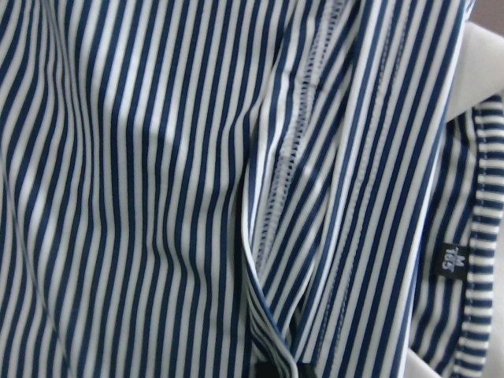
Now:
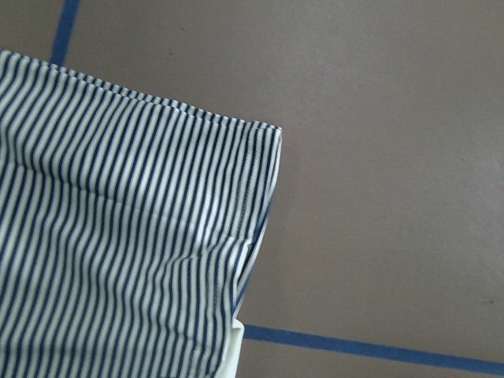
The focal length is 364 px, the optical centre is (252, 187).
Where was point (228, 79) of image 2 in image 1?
out of view
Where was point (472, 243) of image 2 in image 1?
out of view
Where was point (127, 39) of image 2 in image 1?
out of view
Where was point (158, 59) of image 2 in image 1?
out of view
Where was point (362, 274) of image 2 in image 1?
out of view
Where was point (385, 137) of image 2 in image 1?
out of view
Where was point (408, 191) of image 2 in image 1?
out of view
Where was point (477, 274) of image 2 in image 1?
out of view
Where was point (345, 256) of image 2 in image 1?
out of view
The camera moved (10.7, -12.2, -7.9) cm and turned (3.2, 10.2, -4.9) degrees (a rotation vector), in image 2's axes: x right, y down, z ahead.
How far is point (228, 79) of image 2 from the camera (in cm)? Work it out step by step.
Same point in image 1: out of view, so can't triangulate
Depth by eye ~ 27.1 cm
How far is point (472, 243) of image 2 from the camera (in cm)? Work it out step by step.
Same point in image 1: out of view, so can't triangulate
Depth by eye ~ 30.1 cm
